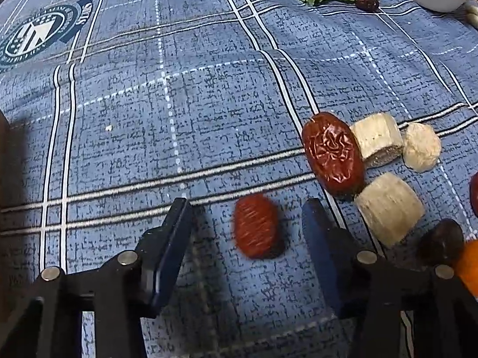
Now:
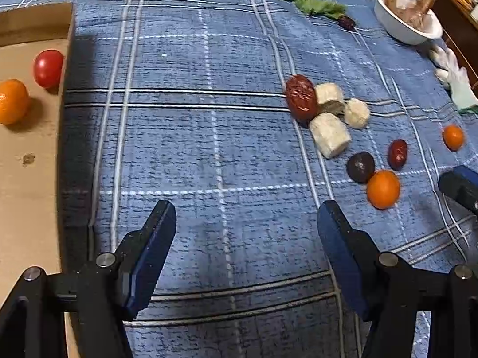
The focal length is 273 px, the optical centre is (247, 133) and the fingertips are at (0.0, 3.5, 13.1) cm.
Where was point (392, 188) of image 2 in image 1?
out of view
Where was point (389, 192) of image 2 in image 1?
out of view
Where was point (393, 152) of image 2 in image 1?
out of view
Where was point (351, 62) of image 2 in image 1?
[392, 59]
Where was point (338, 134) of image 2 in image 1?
[406, 213]
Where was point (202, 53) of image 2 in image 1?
[164, 110]
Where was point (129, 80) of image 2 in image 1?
[65, 183]
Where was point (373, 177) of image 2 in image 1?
[465, 254]
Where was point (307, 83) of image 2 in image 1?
[338, 126]
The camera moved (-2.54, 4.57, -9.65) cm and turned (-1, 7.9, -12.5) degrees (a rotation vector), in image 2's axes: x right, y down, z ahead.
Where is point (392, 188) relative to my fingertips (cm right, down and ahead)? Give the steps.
Match in image 1: out of view, so can't triangulate
Depth by eye ≈ 19.5 cm
Right of the camera ≈ 11.7 cm
Down from the camera ≈ 4.4 cm
Offset = (right, down, depth) − fingertips = (11.7, 4.4, 19.5) − (0.0, 3.5, 13.1) = (11.7, 0.9, 6.4) cm
Would the fingertips close on that exact spot? no
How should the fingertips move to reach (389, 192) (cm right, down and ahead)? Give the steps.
Match in image 1: out of view, so can't triangulate
Depth by eye ≈ 19.4 cm
Right of the camera ≈ 11.4 cm
Down from the camera ≈ 4.7 cm
Offset = (right, down, depth) − fingertips = (11.4, 4.7, 19.4) − (0.0, 3.5, 13.1) = (11.4, 1.2, 6.3) cm
Would the fingertips close on that exact spot? no
